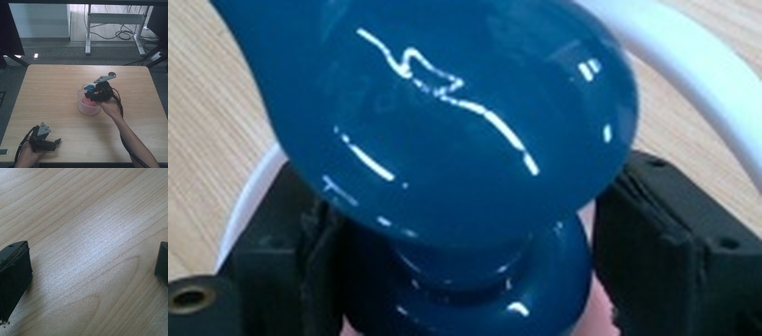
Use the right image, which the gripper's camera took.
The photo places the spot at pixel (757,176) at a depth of 7.8 centimeters.
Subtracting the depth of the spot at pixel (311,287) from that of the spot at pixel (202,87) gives 20.9 centimeters.
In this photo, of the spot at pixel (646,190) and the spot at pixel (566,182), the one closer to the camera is the spot at pixel (566,182).
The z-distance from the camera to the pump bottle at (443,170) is 5.9 centimeters.
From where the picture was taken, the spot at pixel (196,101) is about 27.7 centimeters away.
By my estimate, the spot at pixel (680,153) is 25.8 centimeters from the camera.
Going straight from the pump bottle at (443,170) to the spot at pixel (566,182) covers 1.2 centimeters.
